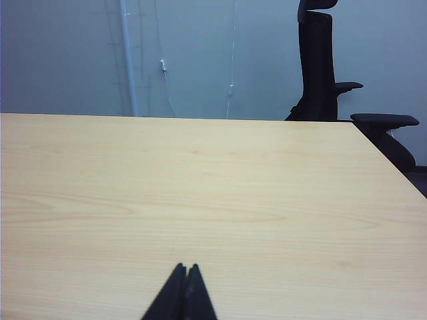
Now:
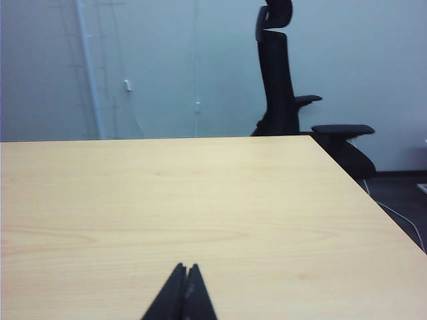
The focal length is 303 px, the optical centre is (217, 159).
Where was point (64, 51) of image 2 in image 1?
[103, 28]
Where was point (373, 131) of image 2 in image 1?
[418, 123]
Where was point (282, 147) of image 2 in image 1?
[322, 132]
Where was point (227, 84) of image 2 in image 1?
[262, 67]
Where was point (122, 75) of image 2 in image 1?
[158, 55]
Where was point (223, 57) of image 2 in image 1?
[261, 38]
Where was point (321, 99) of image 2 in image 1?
[362, 86]
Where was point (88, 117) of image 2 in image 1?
[123, 96]
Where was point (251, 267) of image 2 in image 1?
[289, 251]
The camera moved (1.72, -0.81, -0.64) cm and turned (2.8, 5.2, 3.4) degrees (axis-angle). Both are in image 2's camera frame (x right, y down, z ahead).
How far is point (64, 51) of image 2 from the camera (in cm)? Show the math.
In image 1: (103, 28)
Lens distortion: small
Corrected for the turn = (103, 28) rotated by (-2.8, -5.2, -3.4) degrees = (66, 48)
Disparity in y = 48 - 51 = -3 px, too small to triangulate
Depth ≈ 181.0 cm
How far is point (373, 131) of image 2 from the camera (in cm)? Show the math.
In image 1: (418, 123)
Lens distortion: small
Corrected for the turn = (418, 123) rotated by (-2.8, -5.2, -3.4) degrees = (378, 129)
Disparity in x = 378 - 373 = 5 px, too small to triangulate
Depth ≈ 133.5 cm
